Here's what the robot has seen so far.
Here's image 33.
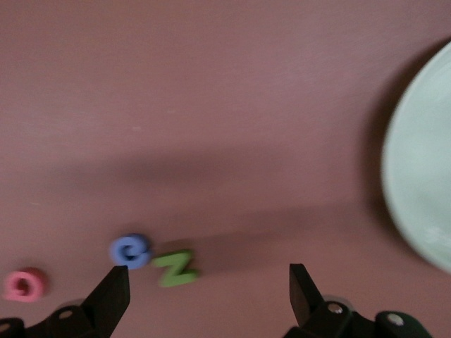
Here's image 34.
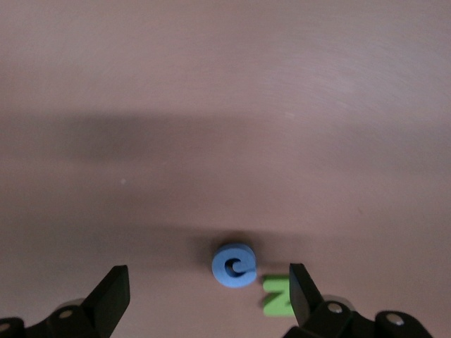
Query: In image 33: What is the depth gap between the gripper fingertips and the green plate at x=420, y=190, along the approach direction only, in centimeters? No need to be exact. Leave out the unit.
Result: 6
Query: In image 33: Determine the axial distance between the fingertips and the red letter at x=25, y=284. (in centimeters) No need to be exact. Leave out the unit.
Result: 9
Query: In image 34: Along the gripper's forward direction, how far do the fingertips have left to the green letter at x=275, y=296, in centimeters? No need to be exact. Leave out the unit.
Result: 3
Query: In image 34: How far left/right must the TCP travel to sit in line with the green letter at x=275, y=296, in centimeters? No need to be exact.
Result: 5 right
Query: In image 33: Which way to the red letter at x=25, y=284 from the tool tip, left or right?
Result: left
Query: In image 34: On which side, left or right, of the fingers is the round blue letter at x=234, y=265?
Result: right
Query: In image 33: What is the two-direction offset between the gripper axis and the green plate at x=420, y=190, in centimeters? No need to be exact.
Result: 17 right / 4 up
